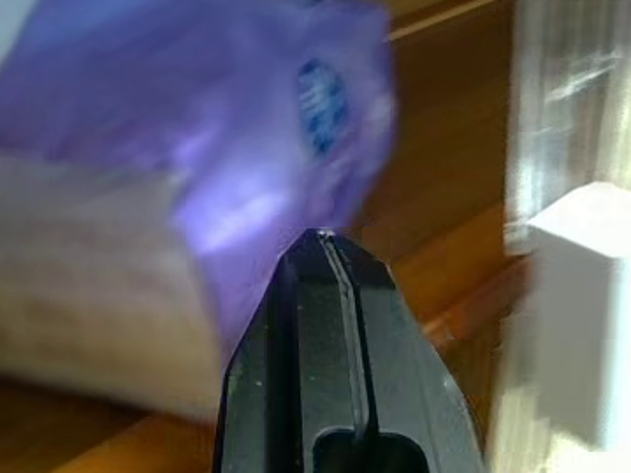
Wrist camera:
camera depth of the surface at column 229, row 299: 0.16 meters
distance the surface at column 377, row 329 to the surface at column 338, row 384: 0.01 meters
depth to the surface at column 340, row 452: 0.07 meters
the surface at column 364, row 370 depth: 0.08 meters
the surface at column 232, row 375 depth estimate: 0.08 meters
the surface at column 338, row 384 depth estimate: 0.07 meters
